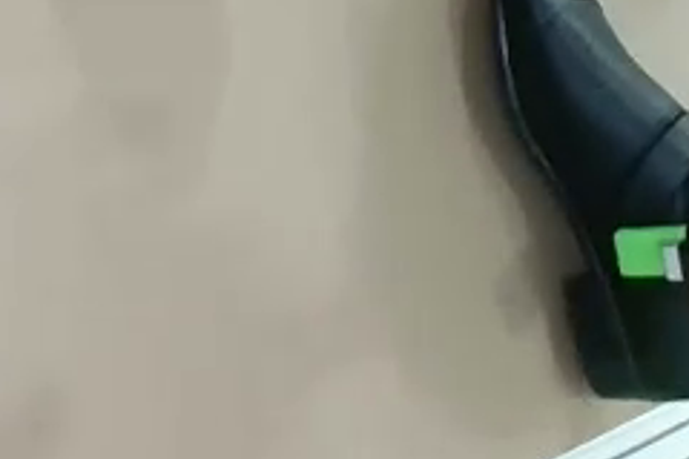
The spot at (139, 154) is 0 mm above the table.
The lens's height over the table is 406 mm.
